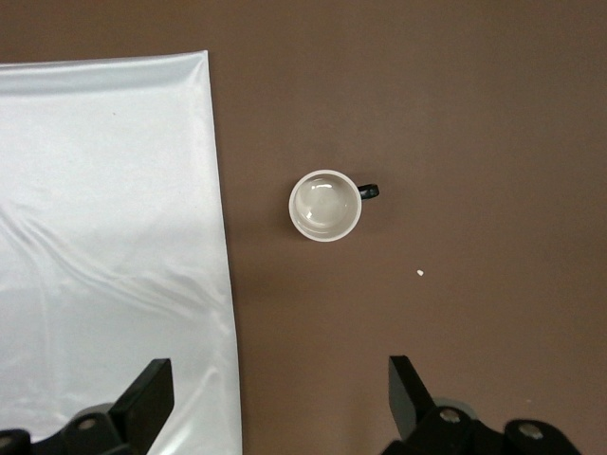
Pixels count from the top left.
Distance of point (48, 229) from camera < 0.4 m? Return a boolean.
False
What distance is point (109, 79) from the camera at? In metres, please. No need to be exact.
0.53 m or so.
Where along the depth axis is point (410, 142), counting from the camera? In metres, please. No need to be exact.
Close to 0.54 m.
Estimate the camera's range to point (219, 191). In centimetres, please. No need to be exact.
Approximately 55 cm.
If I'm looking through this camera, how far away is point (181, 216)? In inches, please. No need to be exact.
About 22 in.
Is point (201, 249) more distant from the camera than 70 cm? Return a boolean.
False
